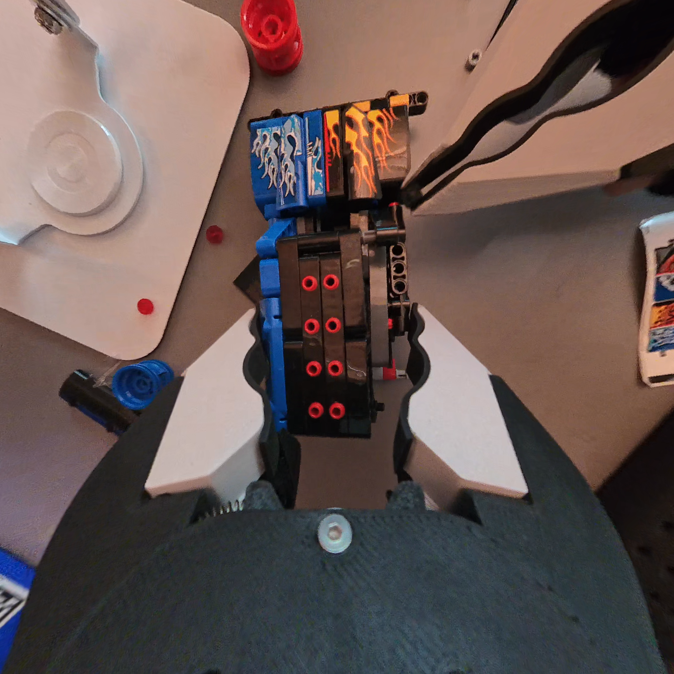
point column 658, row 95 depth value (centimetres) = 7.4
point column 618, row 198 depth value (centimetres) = 17.1
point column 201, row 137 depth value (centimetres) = 18.0
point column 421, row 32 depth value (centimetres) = 16.6
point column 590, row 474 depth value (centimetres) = 19.6
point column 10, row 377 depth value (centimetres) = 21.5
